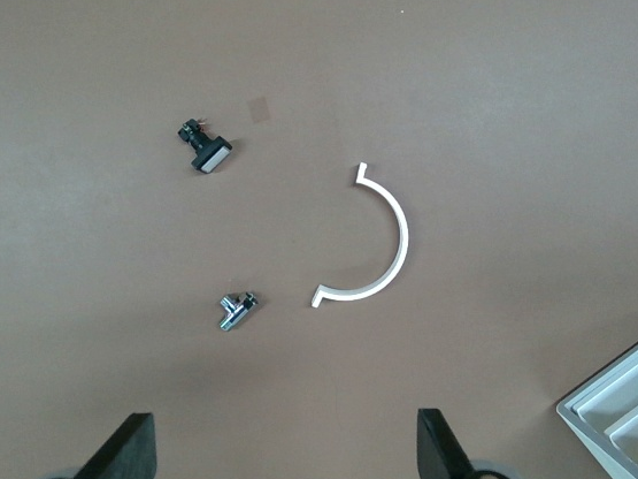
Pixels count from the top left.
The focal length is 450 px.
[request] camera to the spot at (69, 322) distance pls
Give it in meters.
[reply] 0.60 meters
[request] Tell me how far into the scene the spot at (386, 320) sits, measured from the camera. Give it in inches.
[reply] 23 inches
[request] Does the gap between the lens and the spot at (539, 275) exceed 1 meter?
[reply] no
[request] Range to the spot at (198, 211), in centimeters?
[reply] 59 centimeters
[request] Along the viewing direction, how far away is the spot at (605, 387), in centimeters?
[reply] 57 centimeters
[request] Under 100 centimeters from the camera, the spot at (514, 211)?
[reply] yes
